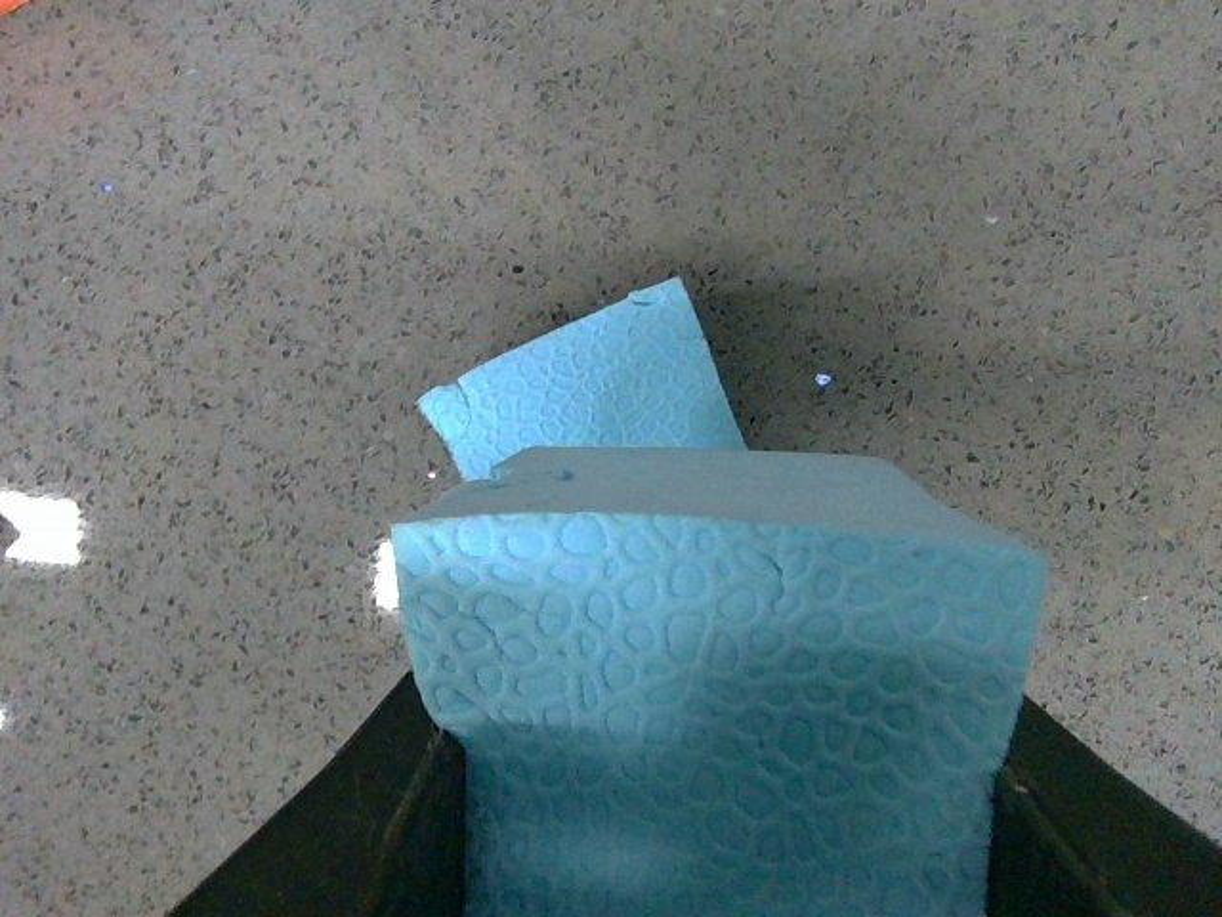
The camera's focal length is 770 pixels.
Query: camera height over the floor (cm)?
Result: 21.9 cm
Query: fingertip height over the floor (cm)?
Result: 11.8 cm
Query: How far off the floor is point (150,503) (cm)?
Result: 0.0 cm
